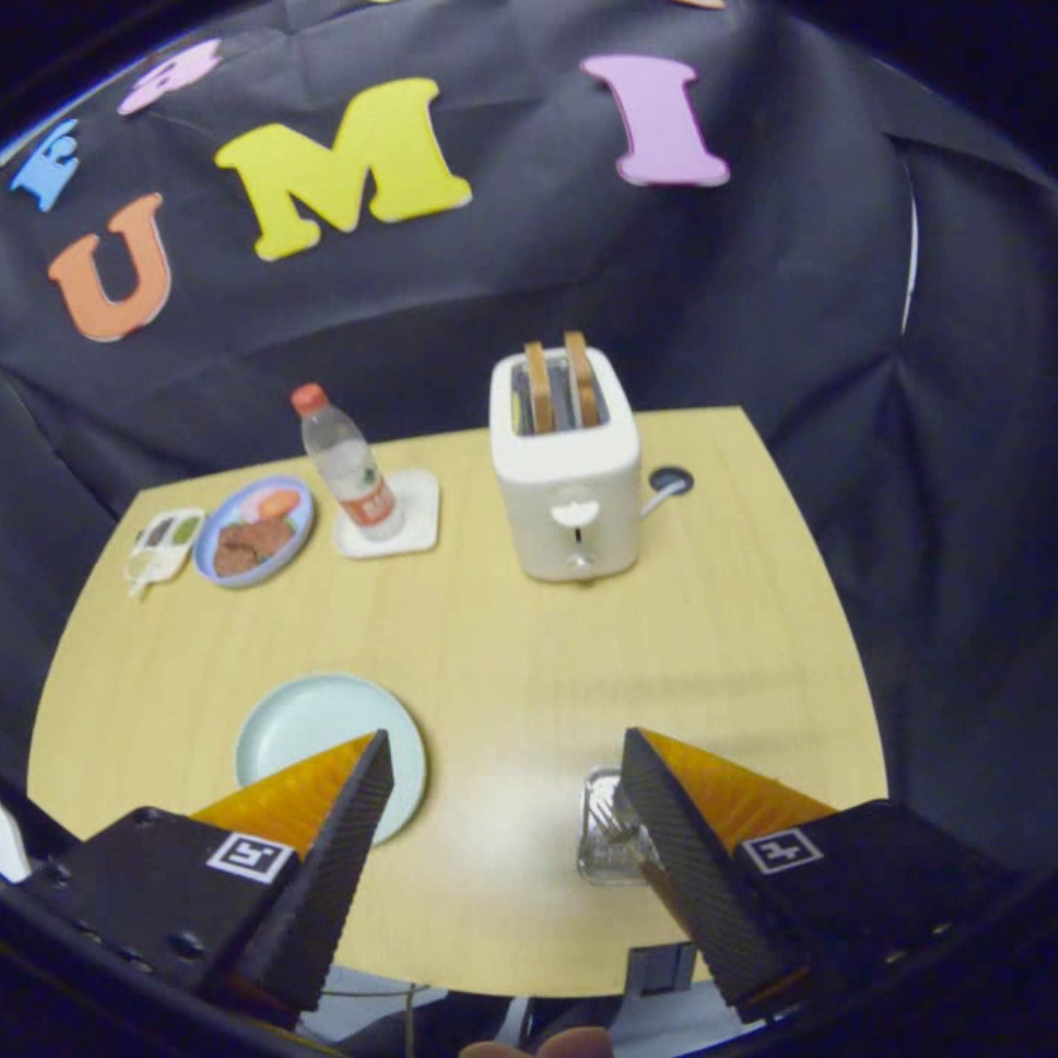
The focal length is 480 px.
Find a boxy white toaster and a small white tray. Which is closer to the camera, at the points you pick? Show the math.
Boxy white toaster: at (567, 478), depth: about 35.5 cm
Small white tray: at (163, 547), depth: about 59.8 cm
Comparison: 35.5 < 59.8
Closer to the camera: boxy white toaster
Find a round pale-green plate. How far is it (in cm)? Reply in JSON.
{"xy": [319, 720], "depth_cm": 39.6}
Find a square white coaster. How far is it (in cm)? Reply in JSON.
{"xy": [410, 517], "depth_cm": 57.1}
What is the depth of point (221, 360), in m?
0.649
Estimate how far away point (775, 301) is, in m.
0.553
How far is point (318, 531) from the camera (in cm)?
59.6
